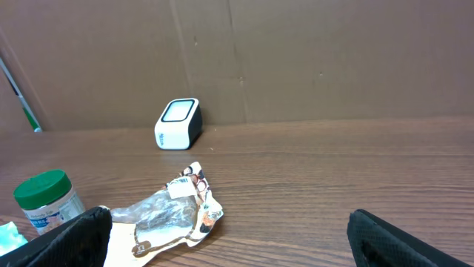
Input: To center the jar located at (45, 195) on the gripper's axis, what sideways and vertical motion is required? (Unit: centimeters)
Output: Left by 27.0 cm and down by 15.0 cm.
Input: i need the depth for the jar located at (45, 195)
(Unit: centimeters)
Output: 33.8 cm.
